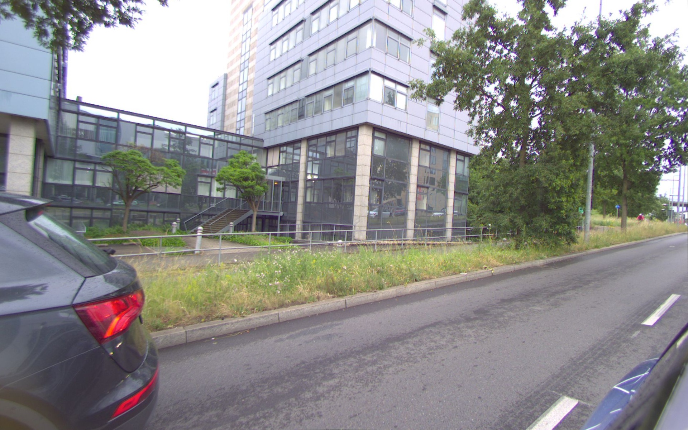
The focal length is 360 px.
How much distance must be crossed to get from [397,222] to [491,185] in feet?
44.1

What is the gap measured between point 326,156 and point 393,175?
545 cm

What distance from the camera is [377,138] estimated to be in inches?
981

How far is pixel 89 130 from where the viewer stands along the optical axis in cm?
3150

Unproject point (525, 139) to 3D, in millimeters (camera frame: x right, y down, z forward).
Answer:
(7083, -2590, 13506)

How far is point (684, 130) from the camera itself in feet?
67.0

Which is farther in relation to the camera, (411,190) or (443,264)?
(411,190)

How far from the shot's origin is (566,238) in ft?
46.3

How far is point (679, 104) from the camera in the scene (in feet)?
67.3

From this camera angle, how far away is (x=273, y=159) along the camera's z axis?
34412 millimetres

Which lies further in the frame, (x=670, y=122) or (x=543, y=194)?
(x=670, y=122)

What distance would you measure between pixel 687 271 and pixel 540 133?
589cm

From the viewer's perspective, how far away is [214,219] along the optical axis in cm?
2926

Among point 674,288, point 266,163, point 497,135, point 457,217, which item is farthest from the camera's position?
point 266,163

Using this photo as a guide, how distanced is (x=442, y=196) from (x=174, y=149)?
85.3 feet

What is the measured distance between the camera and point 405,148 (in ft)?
87.5

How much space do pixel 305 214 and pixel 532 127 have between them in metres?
19.0

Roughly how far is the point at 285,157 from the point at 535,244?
81.3ft

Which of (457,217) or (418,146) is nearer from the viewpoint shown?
(418,146)

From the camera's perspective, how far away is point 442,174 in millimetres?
29478

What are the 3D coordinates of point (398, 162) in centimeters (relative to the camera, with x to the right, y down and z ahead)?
(438, -342, 2633)

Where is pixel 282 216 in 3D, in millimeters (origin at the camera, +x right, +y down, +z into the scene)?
(-5176, 542, 32633)

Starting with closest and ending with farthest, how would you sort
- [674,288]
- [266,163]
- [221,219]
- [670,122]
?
[674,288], [670,122], [221,219], [266,163]
